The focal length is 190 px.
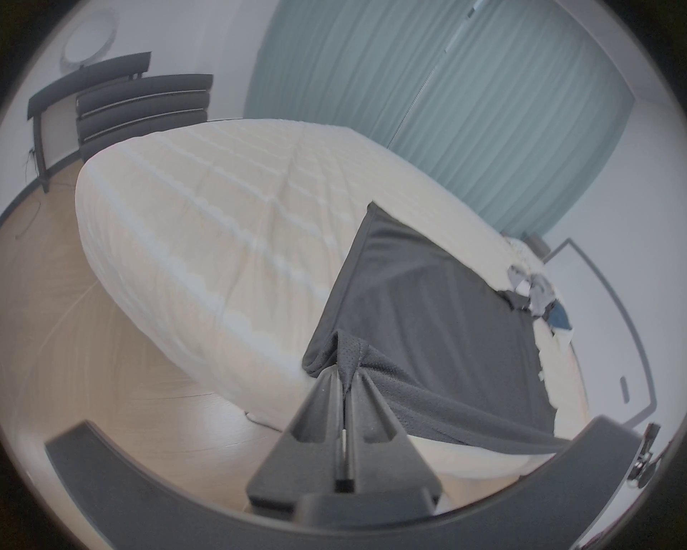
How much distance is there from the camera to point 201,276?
0.141 m

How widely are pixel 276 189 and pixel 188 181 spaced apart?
13.1 centimetres

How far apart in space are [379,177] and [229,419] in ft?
2.583

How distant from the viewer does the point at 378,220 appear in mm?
320

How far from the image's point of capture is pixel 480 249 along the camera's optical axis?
0.558 meters

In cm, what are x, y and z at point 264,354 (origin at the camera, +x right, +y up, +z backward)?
(-6.2, -6.3, -13.4)

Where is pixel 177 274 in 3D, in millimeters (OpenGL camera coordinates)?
(-149, 1, -133)

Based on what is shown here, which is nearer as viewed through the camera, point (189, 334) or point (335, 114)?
point (189, 334)

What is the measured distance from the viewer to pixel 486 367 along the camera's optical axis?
21.0 centimetres

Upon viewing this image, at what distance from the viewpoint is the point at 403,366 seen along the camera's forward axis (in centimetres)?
16.0

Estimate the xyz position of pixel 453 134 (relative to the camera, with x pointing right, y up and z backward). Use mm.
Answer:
(898, 1140, -1135)

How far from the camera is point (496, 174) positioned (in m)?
1.186

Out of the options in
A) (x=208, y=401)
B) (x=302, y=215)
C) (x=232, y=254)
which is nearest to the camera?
(x=232, y=254)

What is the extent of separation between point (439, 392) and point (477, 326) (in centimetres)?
16.1

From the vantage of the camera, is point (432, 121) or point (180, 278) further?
point (432, 121)

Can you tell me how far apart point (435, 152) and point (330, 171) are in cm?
143.7

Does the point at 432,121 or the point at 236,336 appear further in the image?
the point at 432,121

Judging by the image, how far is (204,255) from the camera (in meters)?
0.152

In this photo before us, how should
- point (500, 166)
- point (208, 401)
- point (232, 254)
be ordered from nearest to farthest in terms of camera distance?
point (232, 254) → point (208, 401) → point (500, 166)

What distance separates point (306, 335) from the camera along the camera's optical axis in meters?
0.154

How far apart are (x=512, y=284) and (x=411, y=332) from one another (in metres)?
0.640

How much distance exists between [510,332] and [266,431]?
2.040 feet

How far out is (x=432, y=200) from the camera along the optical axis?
2.128 feet
